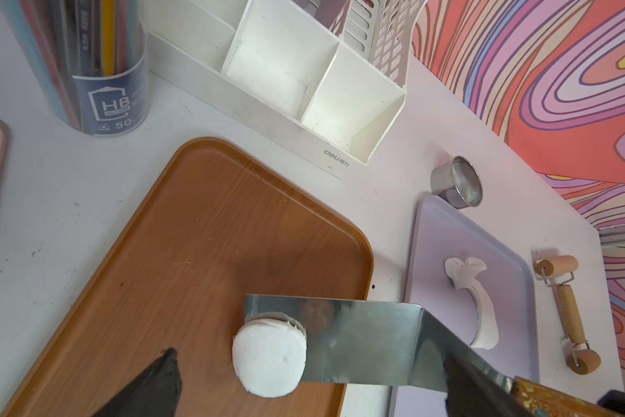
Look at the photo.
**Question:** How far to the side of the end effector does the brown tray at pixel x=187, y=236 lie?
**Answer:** Maybe 100 mm left.

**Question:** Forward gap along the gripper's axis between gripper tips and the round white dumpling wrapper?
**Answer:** About 70 mm, forward only.

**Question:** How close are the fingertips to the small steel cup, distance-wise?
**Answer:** About 371 mm from the small steel cup.

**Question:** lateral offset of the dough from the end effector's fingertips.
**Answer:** For the dough: 249 mm right.

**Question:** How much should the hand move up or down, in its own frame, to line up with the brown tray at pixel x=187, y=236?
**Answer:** Go 32 mm down.

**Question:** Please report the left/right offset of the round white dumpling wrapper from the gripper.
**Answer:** For the round white dumpling wrapper: 27 mm left.

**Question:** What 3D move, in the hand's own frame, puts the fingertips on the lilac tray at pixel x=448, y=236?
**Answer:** Shift 200 mm right, 118 mm down and 281 mm forward.

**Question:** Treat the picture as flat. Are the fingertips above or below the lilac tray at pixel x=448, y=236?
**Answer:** In the picture, the fingertips are below the lilac tray at pixel x=448, y=236.

